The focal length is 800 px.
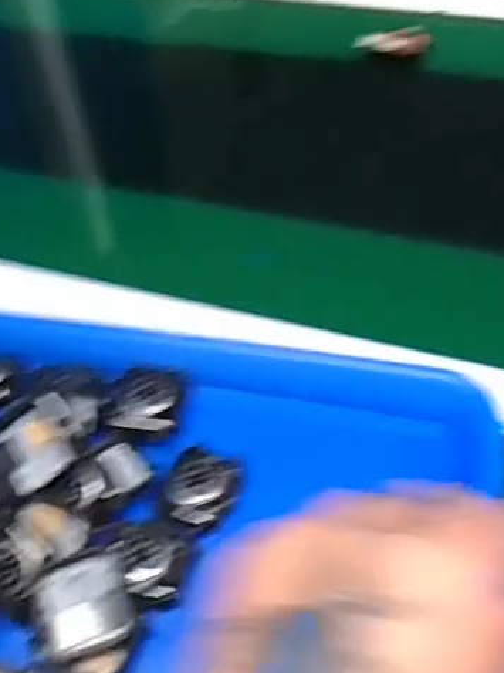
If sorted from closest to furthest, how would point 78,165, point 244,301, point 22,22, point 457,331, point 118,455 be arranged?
point 118,455
point 457,331
point 244,301
point 22,22
point 78,165

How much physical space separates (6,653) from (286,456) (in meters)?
0.161

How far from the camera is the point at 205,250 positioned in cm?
58.5

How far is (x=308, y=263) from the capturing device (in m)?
0.573

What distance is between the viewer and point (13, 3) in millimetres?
833

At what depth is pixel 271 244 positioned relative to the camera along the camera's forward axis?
579 mm

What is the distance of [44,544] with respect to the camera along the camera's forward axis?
1.217 ft

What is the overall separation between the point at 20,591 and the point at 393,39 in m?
0.521

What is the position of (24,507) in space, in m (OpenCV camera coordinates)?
(-0.110, 0.083, 0.386)

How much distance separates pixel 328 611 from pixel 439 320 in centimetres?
34.3

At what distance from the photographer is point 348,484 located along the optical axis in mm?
405

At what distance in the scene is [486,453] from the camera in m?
0.385

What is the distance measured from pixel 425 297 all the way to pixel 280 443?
0.597 feet

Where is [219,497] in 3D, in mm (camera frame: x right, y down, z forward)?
(-16, 80, 394)

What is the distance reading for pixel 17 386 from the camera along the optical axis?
448 millimetres

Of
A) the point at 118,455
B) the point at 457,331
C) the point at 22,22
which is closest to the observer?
the point at 118,455

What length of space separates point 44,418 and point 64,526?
0.063 metres

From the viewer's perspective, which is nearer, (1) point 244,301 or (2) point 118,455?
(2) point 118,455

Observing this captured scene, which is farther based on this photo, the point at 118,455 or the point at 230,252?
the point at 230,252

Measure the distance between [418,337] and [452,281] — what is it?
0.044 m

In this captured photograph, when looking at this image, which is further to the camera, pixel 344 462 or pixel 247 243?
pixel 247 243

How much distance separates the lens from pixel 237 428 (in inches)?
16.61

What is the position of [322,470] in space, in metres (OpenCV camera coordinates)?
(0.037, 0.069, 0.409)
